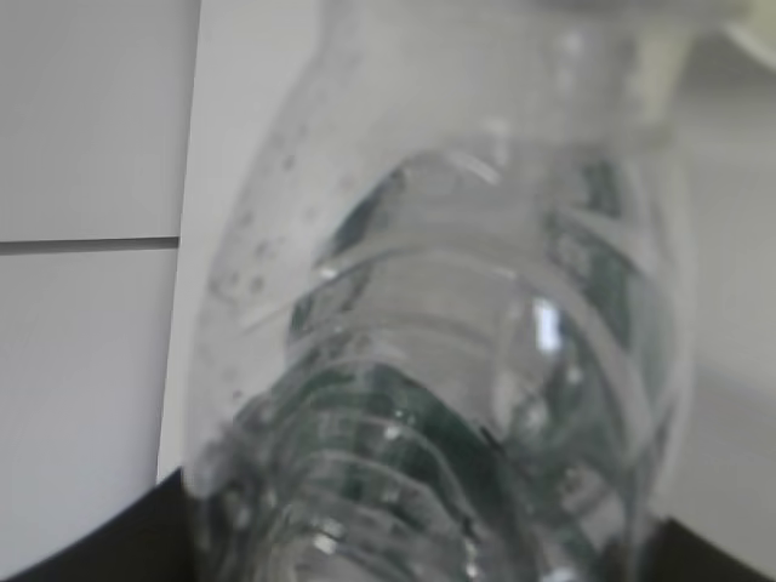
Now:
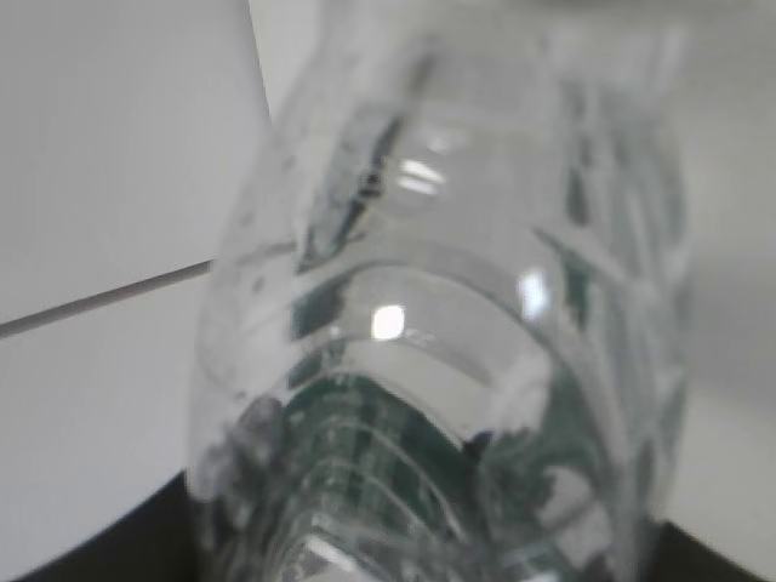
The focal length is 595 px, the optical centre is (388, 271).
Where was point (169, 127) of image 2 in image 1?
[79, 88]
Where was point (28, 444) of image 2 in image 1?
out of view
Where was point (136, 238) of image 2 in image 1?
[6, 192]
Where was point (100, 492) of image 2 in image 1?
out of view
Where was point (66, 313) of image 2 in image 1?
out of view
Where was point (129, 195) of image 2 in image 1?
[12, 145]
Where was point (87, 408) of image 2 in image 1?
out of view
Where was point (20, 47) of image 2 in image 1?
out of view
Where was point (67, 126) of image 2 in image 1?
out of view
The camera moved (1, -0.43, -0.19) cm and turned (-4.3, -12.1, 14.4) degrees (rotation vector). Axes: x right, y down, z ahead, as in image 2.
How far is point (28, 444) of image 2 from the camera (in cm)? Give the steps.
Same point in image 1: out of view, so can't triangulate
Depth ≈ 35.1 cm
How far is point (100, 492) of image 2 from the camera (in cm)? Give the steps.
Same point in image 1: out of view, so can't triangulate
Depth ≈ 38.3 cm
